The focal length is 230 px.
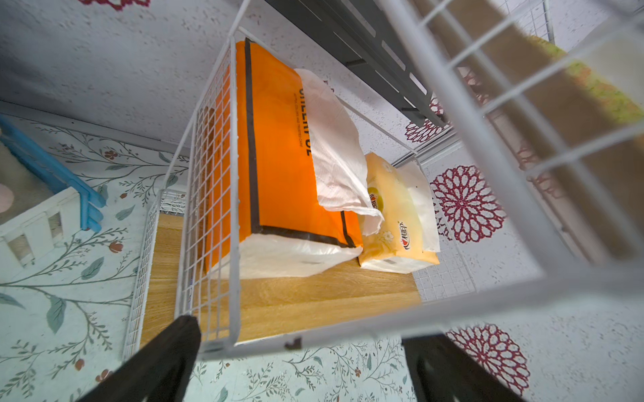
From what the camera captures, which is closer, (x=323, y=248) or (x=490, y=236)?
(x=323, y=248)

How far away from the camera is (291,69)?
0.175 m

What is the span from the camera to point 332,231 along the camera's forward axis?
13.9cm

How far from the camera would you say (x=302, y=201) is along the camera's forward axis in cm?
12.7

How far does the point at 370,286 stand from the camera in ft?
0.816

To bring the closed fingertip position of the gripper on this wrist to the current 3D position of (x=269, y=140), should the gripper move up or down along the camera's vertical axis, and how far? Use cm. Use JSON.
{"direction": "up", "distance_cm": 8.3}

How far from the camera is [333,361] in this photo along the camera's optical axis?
0.477 m

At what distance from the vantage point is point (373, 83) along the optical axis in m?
0.312

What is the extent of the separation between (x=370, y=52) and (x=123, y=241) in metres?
0.418

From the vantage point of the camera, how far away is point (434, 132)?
0.684 m

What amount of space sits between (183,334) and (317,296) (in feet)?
0.432

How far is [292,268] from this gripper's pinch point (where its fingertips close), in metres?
0.065

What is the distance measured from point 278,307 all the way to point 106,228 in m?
0.308

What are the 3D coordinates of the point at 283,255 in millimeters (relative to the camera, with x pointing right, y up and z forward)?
(-13, -31, 129)

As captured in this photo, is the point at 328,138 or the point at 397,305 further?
the point at 397,305

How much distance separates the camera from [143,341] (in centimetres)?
29.5

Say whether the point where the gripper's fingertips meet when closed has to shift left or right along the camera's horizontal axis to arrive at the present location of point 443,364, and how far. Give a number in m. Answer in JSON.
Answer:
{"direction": "right", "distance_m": 0.042}

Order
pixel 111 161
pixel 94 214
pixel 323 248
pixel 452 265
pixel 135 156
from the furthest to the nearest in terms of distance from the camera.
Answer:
1. pixel 452 265
2. pixel 135 156
3. pixel 111 161
4. pixel 94 214
5. pixel 323 248

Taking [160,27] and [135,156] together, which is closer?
[160,27]

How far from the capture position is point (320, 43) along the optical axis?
0.246 m

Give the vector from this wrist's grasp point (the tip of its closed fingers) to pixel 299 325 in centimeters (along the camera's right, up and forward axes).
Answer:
(-0.5, -4.3, 8.2)

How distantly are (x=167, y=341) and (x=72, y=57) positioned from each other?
42.1cm

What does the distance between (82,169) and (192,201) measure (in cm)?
30.3

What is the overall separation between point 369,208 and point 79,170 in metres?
0.422

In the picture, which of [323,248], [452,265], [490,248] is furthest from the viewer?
[452,265]

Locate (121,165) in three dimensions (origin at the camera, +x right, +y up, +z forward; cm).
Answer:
(-30.5, 5.2, 37.3)

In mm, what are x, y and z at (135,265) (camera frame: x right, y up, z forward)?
(-248, -91, 327)
